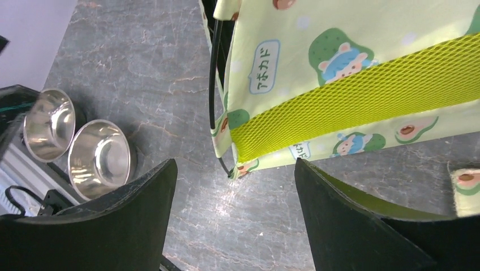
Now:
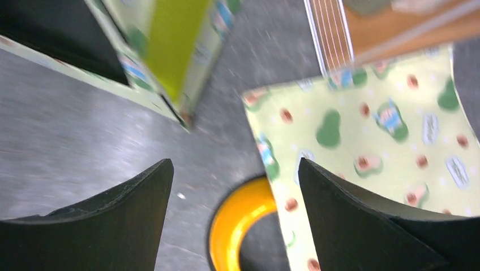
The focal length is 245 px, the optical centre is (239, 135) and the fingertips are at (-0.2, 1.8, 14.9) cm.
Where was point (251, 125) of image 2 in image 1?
[458, 210]
